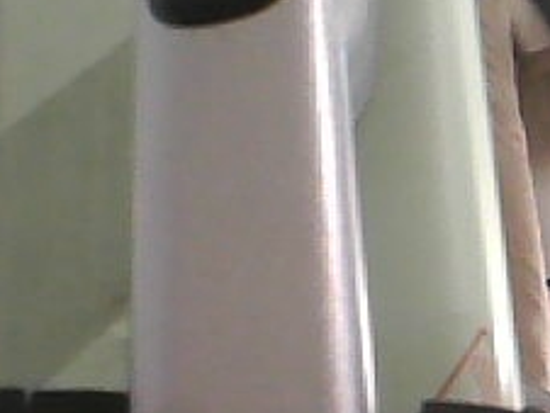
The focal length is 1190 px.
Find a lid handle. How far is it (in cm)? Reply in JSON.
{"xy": [244, 285], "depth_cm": 9.8}
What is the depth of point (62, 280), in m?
0.148
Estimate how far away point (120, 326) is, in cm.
14.3
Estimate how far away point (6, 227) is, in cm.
15.3
